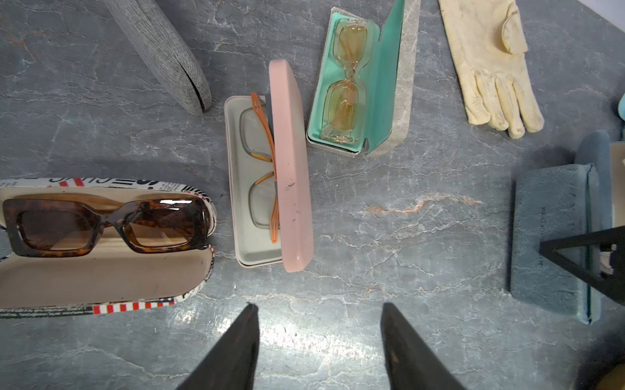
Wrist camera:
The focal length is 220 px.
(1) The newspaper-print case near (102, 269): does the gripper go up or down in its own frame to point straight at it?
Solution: Shift down.
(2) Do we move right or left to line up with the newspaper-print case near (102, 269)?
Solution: left
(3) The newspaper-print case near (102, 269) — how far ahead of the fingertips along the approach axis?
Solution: The newspaper-print case near (102, 269): 74 mm.
